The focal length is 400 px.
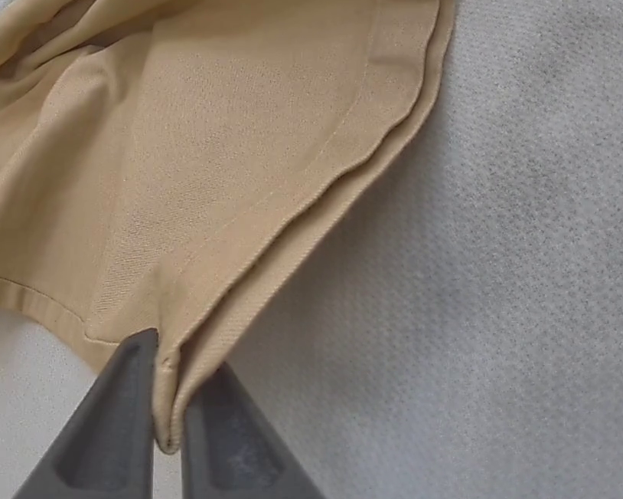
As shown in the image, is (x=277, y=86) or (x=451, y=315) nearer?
(x=451, y=315)

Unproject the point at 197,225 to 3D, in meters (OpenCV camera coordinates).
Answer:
(-0.032, -0.006, 0.111)

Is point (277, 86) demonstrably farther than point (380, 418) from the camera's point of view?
Yes

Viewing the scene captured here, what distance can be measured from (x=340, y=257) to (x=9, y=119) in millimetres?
255

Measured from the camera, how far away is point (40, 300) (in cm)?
14.1

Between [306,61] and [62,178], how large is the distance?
11.6cm

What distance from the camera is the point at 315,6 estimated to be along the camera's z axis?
0.116 metres

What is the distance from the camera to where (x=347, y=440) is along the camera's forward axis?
9.2 cm

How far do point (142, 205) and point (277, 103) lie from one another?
0.179 ft

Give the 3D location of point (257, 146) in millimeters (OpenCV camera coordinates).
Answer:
(-15, -29, 113)

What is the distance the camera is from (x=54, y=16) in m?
0.165

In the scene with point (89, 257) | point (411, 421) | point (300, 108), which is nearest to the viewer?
point (411, 421)

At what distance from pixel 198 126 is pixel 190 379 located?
0.266ft

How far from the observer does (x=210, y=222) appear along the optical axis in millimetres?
110

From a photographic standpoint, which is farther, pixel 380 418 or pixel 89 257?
pixel 89 257

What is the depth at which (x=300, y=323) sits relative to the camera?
0.344 ft

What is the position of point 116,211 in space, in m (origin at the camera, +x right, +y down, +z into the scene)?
(-0.066, -0.011, 0.125)

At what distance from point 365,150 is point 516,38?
5.1 cm

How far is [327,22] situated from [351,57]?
0.056 ft

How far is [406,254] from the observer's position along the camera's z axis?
3.87 inches

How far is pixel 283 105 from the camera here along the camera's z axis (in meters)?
0.113

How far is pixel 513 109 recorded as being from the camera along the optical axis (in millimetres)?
94

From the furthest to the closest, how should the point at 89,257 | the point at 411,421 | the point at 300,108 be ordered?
1. the point at 89,257
2. the point at 300,108
3. the point at 411,421
